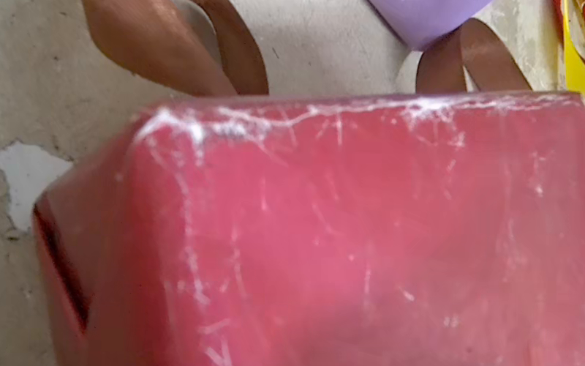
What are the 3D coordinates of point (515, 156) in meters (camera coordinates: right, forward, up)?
(0.051, 0.110, 0.006)

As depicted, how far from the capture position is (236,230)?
6.5 centimetres

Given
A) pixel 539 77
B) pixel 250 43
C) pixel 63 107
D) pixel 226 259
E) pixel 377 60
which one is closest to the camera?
pixel 226 259

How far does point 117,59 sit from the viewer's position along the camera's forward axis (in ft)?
0.46

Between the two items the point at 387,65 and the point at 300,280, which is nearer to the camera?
the point at 300,280

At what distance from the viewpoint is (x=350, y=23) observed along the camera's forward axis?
20.1 cm

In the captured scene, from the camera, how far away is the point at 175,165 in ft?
0.20

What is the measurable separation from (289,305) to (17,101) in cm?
9.5

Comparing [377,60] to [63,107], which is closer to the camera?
[63,107]

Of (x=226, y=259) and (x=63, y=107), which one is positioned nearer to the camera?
(x=226, y=259)

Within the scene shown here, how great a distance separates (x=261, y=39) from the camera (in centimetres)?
17.2

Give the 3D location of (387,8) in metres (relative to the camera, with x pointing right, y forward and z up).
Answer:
(0.040, 0.204, 0.068)

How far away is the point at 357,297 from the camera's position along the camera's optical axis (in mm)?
75

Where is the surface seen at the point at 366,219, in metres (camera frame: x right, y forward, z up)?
(0.012, 0.079, -0.005)

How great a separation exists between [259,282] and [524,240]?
0.221 feet

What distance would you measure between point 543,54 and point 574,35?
50 mm

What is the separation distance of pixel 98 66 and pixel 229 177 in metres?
0.09

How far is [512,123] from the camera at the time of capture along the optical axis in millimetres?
112

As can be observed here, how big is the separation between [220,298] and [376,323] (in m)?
0.03

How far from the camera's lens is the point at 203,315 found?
0.06m

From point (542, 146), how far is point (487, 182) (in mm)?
28

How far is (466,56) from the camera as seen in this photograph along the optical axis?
0.20 meters

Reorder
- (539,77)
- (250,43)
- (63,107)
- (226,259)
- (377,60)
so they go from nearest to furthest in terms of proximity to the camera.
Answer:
(226,259) → (63,107) → (250,43) → (377,60) → (539,77)
